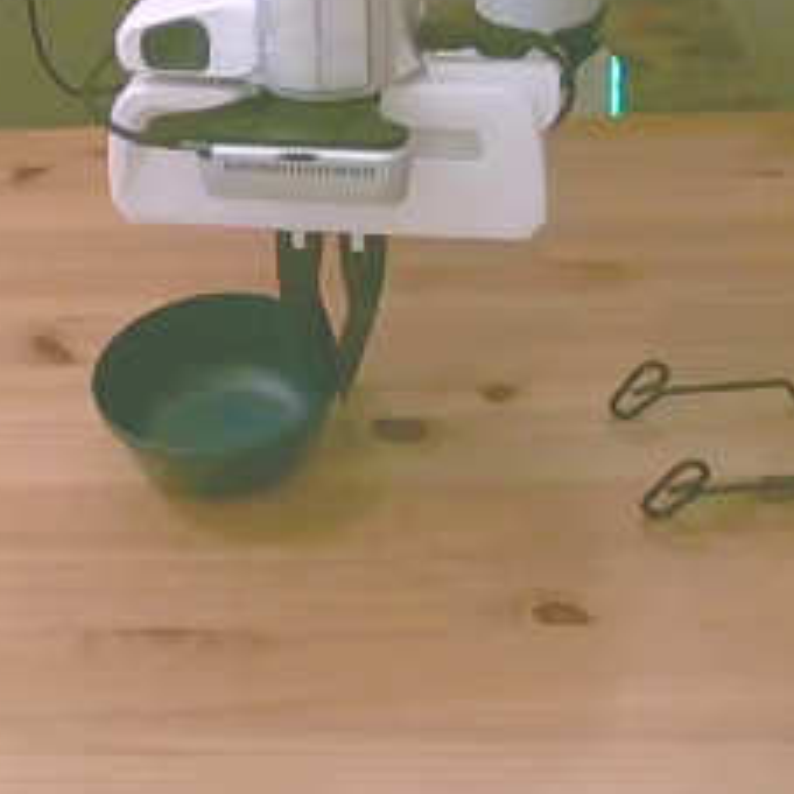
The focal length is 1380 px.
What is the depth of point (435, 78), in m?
0.58
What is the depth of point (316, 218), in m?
0.62
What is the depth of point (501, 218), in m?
0.61
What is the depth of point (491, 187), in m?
0.60
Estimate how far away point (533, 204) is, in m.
0.60
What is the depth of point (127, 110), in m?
0.60
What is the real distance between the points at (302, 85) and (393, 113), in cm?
4.8
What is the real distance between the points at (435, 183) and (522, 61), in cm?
6.5
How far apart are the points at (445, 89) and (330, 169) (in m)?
0.06
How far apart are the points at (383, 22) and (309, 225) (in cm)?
10.9
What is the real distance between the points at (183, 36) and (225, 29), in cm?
2.0
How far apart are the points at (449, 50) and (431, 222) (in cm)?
7.7
